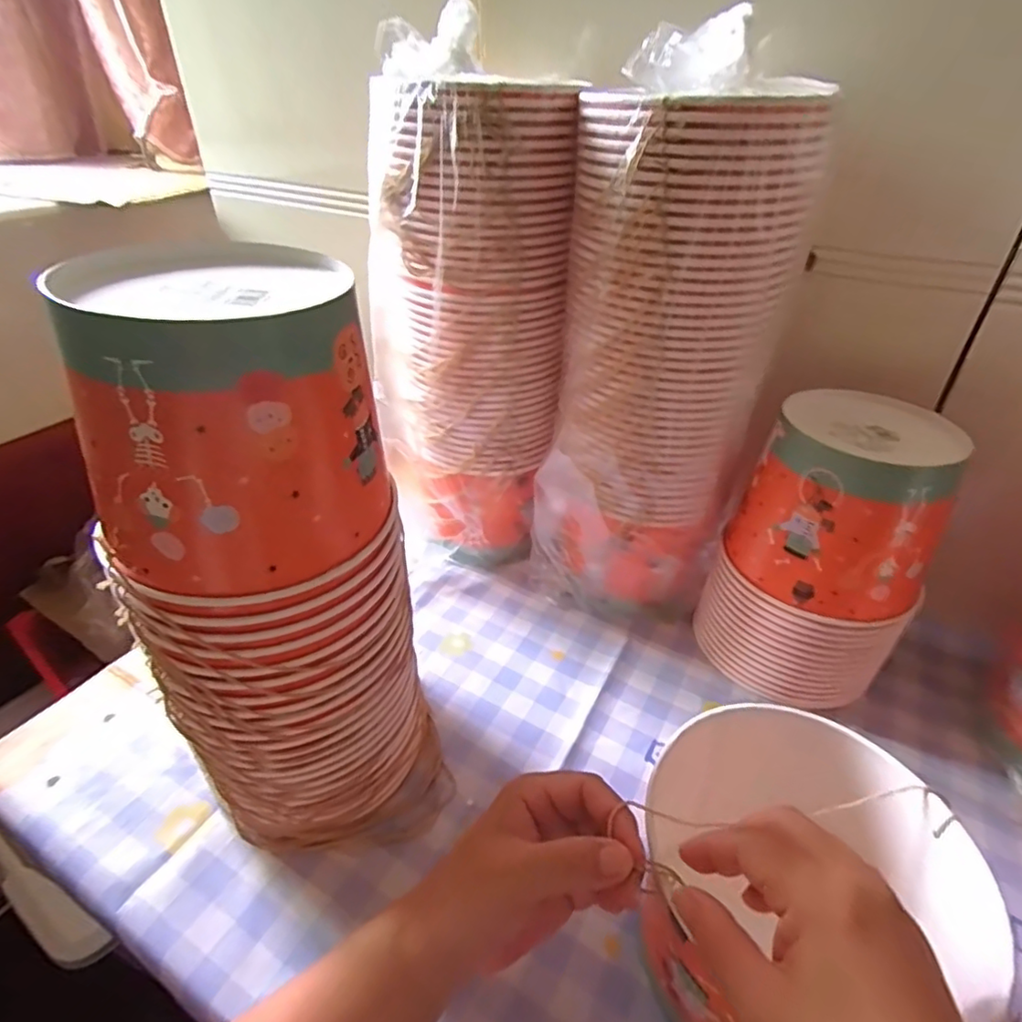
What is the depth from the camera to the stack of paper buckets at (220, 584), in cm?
36.4
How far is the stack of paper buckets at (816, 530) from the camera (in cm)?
50.1
